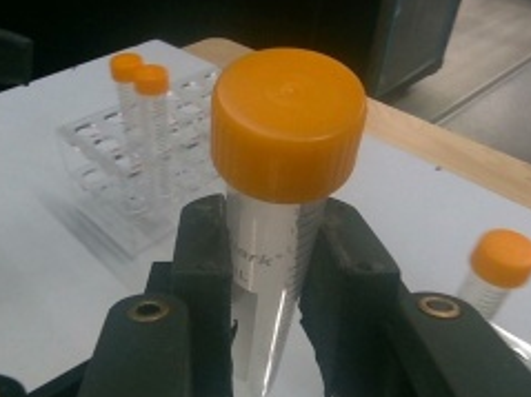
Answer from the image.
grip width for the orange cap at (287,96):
0.8 inches
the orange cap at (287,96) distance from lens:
2.5 inches
